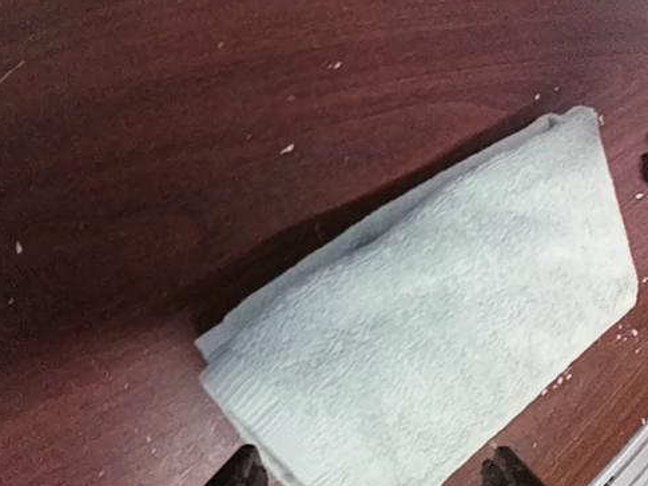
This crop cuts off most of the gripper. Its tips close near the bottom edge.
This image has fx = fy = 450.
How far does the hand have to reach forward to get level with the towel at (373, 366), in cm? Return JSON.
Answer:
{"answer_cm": 7.5}
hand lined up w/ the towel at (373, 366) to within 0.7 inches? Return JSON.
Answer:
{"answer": false}
